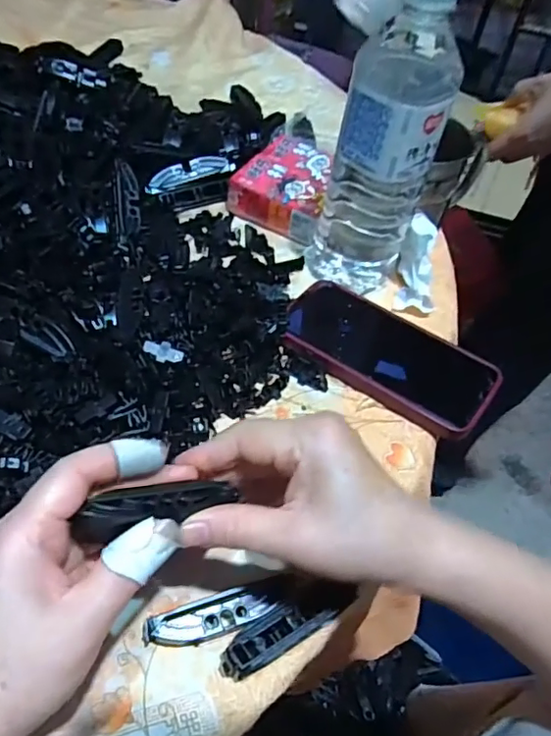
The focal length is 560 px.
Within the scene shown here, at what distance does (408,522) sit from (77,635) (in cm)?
13.7

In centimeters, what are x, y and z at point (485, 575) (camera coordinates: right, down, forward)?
(9.1, 9.0, 23.5)

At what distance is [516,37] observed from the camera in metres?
2.320

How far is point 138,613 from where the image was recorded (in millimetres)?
277

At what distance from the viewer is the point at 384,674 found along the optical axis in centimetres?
91.4

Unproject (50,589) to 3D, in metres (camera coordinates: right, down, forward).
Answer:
(-0.084, 0.082, 0.197)

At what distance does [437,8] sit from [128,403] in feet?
0.961

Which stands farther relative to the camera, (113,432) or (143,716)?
(113,432)

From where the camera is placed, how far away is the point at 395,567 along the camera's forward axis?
0.223 meters

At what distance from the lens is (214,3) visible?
79.2cm

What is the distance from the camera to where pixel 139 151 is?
1.713ft

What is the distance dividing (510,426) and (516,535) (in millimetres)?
345

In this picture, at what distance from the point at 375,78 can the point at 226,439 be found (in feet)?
0.844

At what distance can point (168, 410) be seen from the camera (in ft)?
1.095

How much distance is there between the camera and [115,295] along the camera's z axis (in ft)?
1.365

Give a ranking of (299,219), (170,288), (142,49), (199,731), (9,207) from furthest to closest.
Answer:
(142,49) > (299,219) > (170,288) > (9,207) > (199,731)

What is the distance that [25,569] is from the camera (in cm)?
19.3

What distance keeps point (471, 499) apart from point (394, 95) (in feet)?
3.708

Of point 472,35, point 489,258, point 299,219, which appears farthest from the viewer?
point 472,35

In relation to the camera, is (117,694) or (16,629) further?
(117,694)

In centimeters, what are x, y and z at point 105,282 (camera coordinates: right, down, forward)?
(-12.8, -6.3, 42.4)

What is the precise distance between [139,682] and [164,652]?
0.018m

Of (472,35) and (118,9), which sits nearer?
(118,9)
